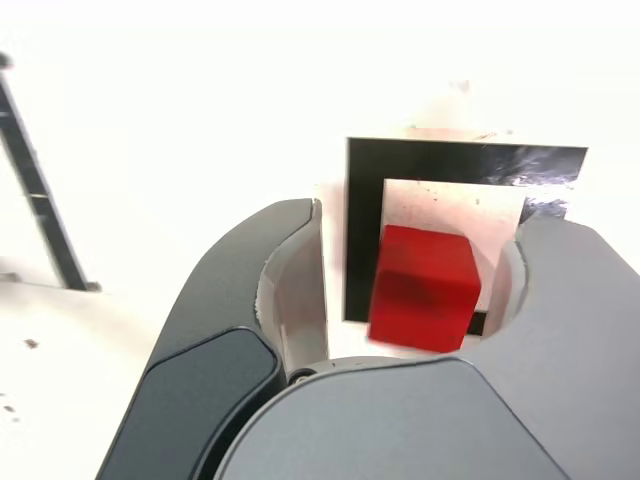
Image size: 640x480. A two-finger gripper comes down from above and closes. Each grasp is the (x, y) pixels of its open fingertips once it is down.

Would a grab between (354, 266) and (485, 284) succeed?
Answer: Yes

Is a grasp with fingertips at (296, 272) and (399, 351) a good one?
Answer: No

